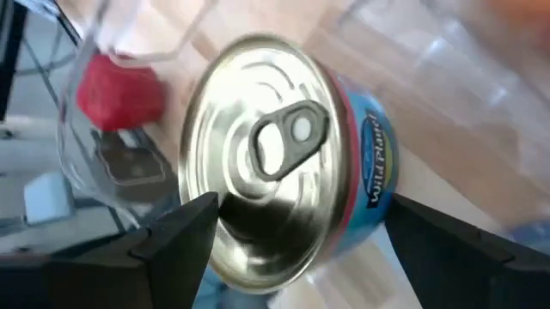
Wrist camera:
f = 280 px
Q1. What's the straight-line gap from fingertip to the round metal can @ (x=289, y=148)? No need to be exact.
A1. 3 centimeters.

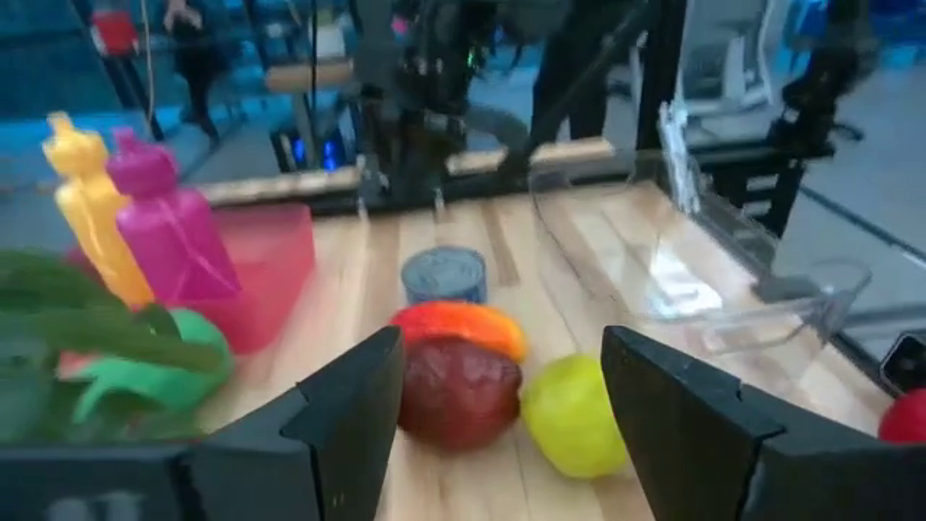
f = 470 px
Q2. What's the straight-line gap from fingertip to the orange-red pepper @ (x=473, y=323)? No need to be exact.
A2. 26 centimeters.

